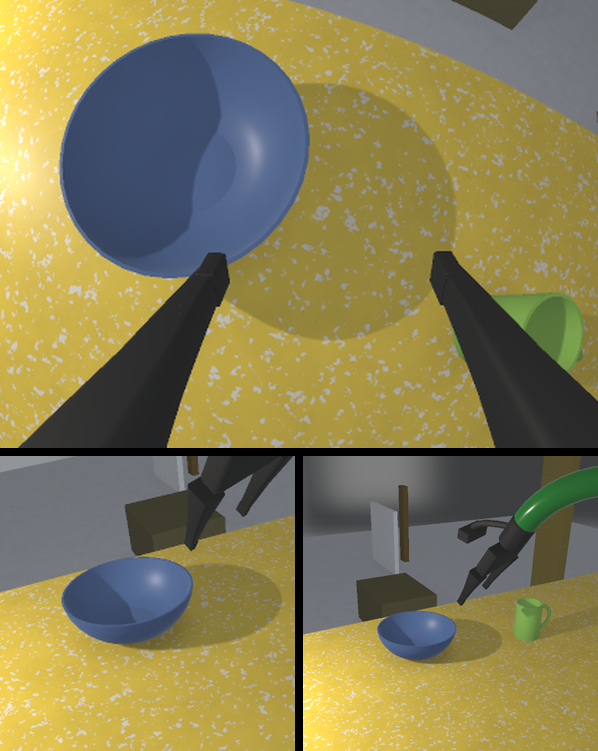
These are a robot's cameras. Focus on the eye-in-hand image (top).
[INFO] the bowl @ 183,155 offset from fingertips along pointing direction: 0.17 metres
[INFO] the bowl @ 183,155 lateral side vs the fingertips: left
